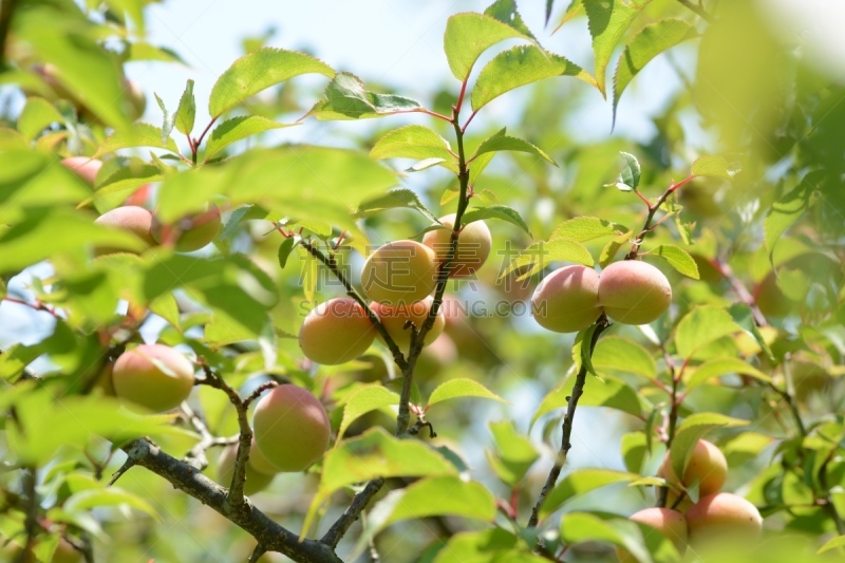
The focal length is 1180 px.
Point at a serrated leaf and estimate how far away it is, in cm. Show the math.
Position in the image: (520, 72)
Edge pixels: (472, 87), (577, 64)
Span in the image = sqrt((577 - 472)^2 + (87 - 64)^2) = 107 px
Physical span ≈ 4.4 cm
Distance from the camera = focal length * physical span / span in the image = 1180 * 4.4 / 107 = 48.5 cm
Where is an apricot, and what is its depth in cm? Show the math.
Position in the image: (290, 428)
Edge pixels: (279, 386), (303, 470)
Span in the image = sqrt((303 - 279)^2 + (470 - 386)^2) = 87 px
Physical span ≈ 4.1 cm
Distance from the camera = focal length * physical span / span in the image = 1180 * 4.1 / 87 = 55.6 cm
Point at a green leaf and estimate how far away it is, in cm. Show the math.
Position in the image: (260, 76)
Edge pixels: (209, 96), (313, 57)
Span in the image = sqrt((313 - 209)^2 + (96 - 57)^2) = 111 px
Physical span ≈ 4.8 cm
Distance from the camera = focal length * physical span / span in the image = 1180 * 4.8 / 111 = 51.0 cm
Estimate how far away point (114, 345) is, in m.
0.554
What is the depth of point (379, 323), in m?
0.550
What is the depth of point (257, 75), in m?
0.510
